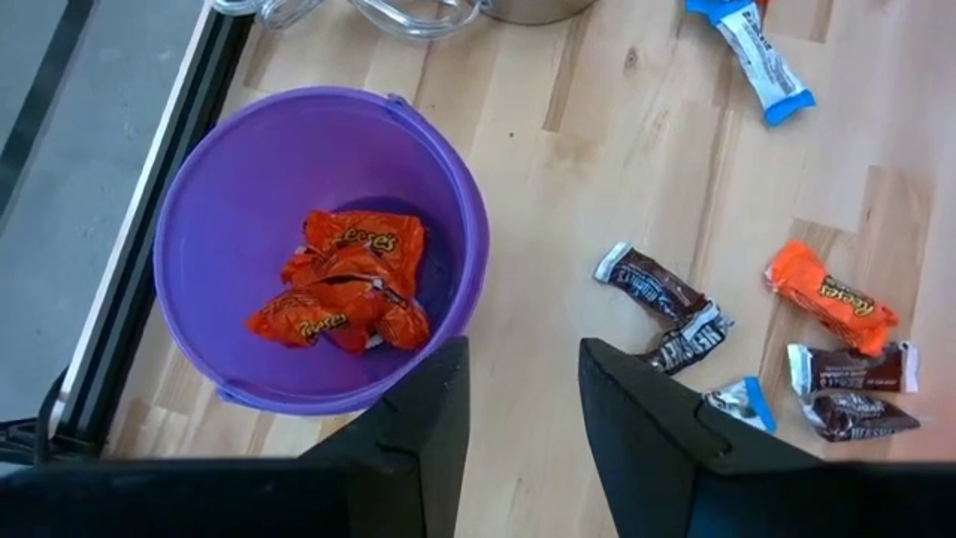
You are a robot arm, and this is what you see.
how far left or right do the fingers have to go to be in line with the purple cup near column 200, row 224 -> Left by 14.7 centimeters
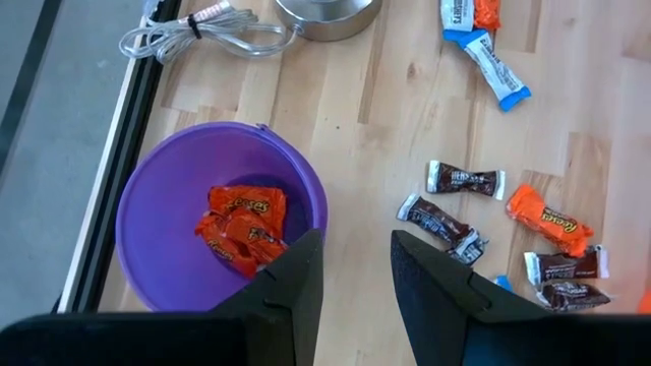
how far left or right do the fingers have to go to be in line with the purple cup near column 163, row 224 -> Left by 14.9 centimeters
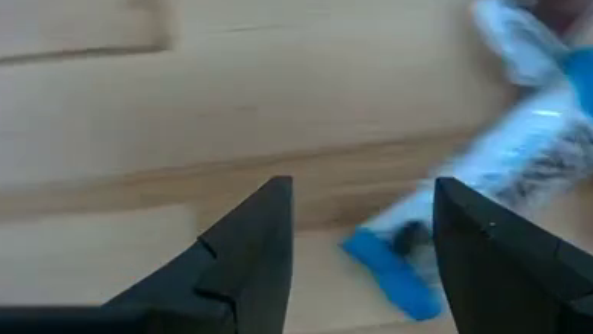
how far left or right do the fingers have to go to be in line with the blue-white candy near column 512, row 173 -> Right by 4.1 centimeters
